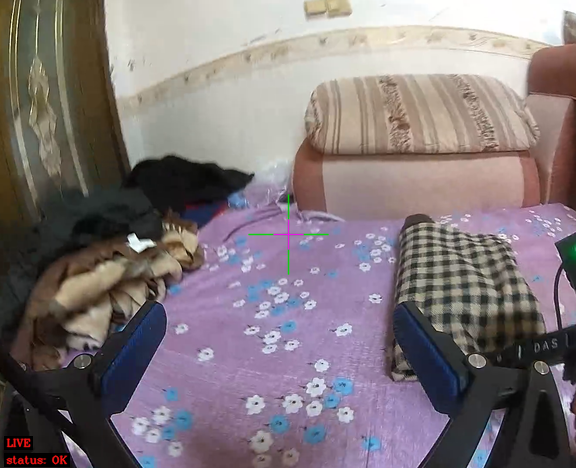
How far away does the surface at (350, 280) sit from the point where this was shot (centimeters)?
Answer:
About 45.8 centimetres from the camera.
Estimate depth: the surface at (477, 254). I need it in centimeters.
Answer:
34.4 centimetres, roughly.
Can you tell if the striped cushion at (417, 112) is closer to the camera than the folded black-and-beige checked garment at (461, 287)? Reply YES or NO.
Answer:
NO
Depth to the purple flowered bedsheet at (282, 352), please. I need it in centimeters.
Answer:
33.2 centimetres, roughly.
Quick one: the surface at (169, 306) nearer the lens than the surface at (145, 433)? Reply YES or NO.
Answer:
NO
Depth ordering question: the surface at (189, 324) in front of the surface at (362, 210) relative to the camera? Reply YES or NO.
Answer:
YES
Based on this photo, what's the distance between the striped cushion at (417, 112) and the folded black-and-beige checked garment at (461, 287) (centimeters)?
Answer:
Close to 53.4 centimetres.
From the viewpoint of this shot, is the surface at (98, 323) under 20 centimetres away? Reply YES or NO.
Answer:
NO
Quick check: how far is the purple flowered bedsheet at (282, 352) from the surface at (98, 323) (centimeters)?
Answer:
The distance is about 29.6 centimetres.
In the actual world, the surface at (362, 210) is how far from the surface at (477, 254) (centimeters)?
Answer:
The distance is about 38.7 centimetres.
